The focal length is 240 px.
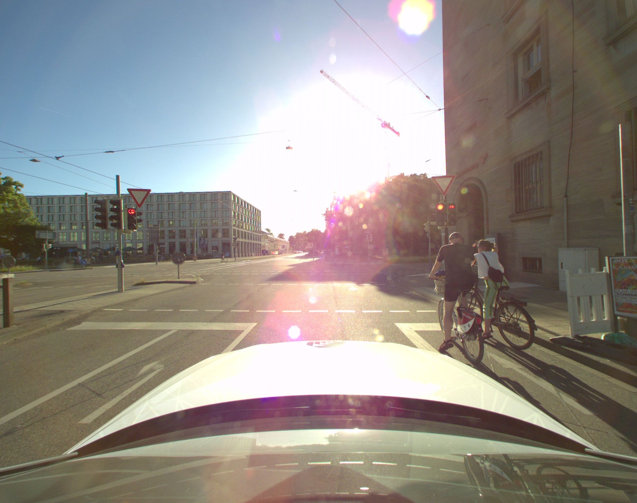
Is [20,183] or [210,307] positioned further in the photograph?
[20,183]

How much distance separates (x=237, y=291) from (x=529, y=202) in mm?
11594

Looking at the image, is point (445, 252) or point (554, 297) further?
point (554, 297)

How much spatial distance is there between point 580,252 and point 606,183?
6.12 feet

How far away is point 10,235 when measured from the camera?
117 ft

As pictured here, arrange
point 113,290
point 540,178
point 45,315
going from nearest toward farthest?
point 45,315, point 540,178, point 113,290

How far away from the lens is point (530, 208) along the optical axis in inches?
349

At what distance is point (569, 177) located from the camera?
284 inches

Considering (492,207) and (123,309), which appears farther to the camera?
(492,207)

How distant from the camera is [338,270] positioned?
18626 millimetres

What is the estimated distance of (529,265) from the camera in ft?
29.3

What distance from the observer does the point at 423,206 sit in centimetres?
4367

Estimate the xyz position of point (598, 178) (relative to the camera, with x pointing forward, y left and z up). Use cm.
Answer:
(648, -748, 191)

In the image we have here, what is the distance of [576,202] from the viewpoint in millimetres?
7051

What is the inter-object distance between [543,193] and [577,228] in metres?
1.58

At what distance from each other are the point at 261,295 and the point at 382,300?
4.23 meters

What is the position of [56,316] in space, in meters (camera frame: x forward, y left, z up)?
(5.62, 6.28, -1.55)

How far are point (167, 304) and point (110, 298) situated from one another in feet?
7.88

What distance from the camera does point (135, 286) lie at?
1141 cm

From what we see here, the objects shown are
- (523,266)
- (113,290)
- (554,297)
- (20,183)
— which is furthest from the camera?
(20,183)

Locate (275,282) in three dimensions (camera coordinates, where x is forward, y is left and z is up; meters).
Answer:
(12.00, 2.39, -1.63)

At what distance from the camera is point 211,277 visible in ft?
47.0

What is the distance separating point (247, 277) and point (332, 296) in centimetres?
763
